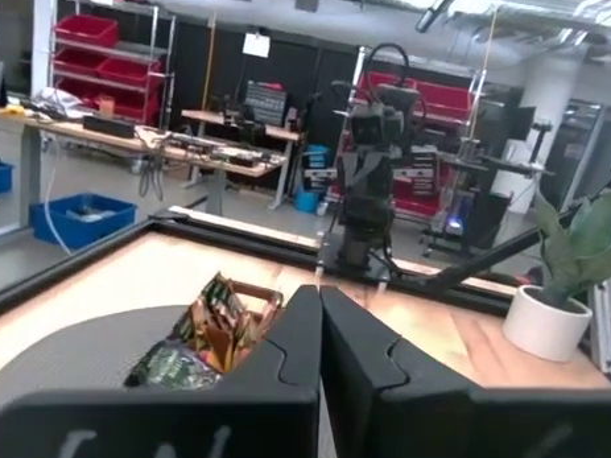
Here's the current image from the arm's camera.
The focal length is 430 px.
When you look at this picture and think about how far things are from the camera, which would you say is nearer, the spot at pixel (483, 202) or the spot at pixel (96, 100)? the spot at pixel (483, 202)
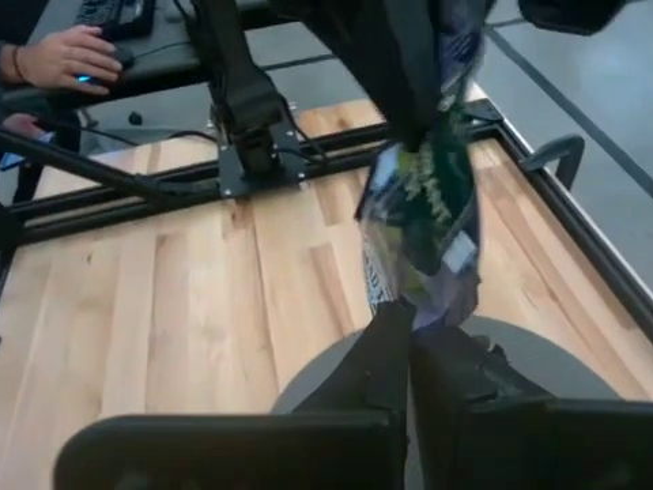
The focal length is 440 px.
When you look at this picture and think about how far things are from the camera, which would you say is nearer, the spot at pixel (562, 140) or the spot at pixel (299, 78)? the spot at pixel (562, 140)
